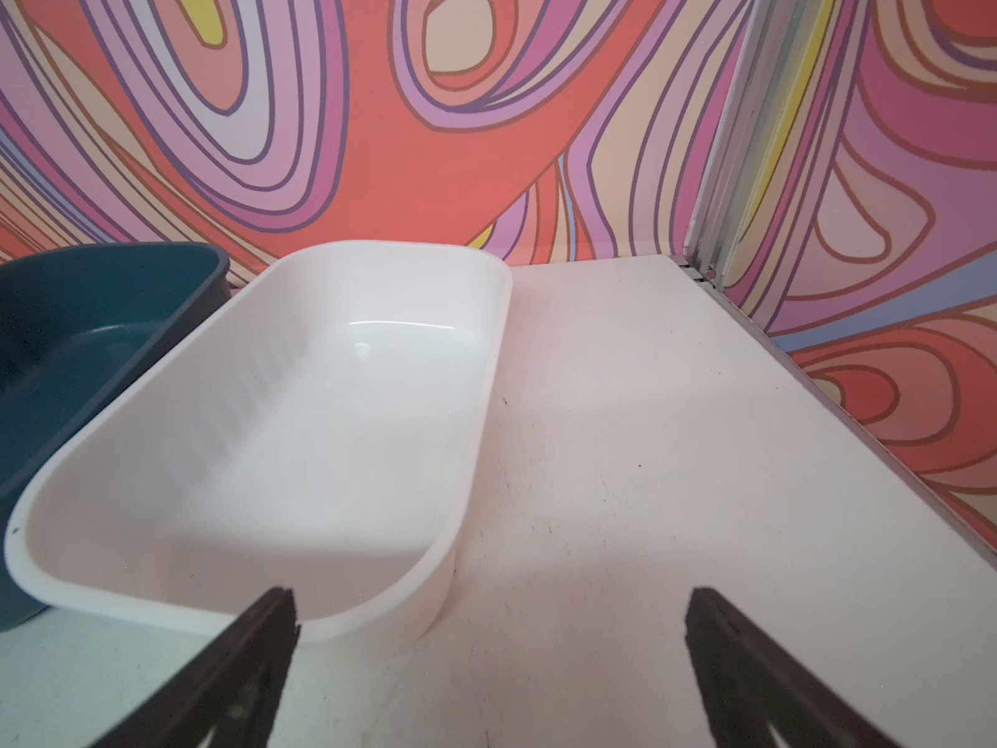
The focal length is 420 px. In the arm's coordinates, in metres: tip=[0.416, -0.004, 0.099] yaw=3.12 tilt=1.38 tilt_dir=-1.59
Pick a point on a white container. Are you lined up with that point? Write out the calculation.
White container: pixel (389, 251)
Going straight down, the gripper lands at: (485, 739)
Offset right in the picture ≈ -0.065 m
Offset up in the picture ≈ 0.250 m
Picture right, in the arm's axes = (cos(yaw), sin(yaw)) = (cos(3.12), sin(3.12)) = (-1.000, 0.022)
Picture up, in the arm's axes = (-sin(yaw), cos(yaw)) = (-0.022, -1.000)
Move = offset right × picture right + offset up × picture up = -0.065 × (-1.000, 0.022) + 0.250 × (-0.022, -1.000) = (0.060, -0.251) m
Goal = tip + move = (0.416, -0.004) + (0.060, -0.251) = (0.476, -0.255) m
Length of the move = √(0.060² + (-0.251)²) = 0.258 m
Lined up (within 0.02 m)? 0.258 ≥ 0.02, so no
